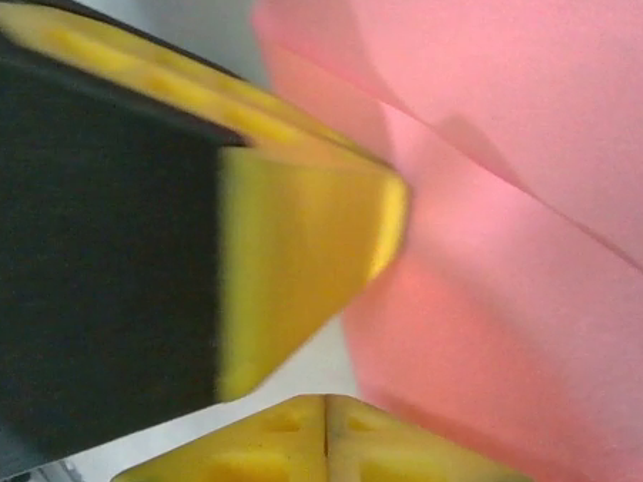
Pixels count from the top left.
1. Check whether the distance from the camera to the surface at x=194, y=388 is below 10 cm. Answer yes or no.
yes
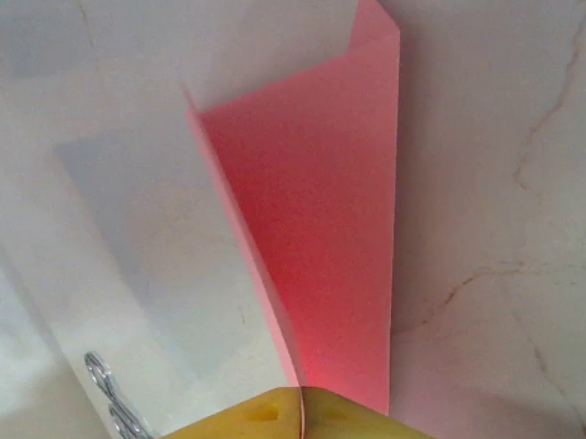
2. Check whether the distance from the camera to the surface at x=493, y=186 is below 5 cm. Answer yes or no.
no
